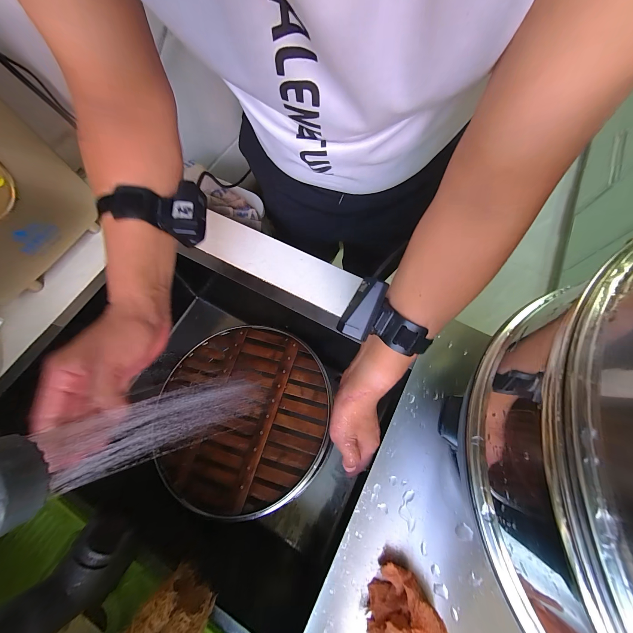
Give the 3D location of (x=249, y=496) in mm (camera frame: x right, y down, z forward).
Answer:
(-103, 276, 407)

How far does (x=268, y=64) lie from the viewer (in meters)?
0.197

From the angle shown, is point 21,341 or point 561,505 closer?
point 561,505

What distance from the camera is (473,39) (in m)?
0.151

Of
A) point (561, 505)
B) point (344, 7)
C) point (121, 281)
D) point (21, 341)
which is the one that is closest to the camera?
point (561, 505)

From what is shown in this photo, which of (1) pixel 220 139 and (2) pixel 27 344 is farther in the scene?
(1) pixel 220 139

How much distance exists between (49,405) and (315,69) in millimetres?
353

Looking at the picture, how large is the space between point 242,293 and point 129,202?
424mm

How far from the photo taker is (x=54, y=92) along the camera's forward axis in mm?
444

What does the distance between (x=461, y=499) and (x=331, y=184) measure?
1.439 ft

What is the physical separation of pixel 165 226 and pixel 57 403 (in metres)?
0.197

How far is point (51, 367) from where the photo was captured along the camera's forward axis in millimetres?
235

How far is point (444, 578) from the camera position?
29.8 centimetres

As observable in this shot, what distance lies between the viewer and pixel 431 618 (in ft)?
0.851

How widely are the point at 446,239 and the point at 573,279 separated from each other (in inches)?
48.51

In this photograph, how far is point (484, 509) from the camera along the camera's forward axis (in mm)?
176

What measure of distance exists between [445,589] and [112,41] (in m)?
0.611

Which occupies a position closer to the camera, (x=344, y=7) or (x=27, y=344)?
(x=344, y=7)

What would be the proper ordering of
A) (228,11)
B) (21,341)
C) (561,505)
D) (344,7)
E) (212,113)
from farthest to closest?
(212,113), (21,341), (228,11), (344,7), (561,505)

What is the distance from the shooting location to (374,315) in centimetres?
29.1

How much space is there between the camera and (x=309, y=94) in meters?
0.213

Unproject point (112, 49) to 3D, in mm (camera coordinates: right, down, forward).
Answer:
(-168, -219, 218)

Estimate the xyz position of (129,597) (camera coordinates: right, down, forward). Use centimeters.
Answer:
(-20.5, 30.9, 29.2)
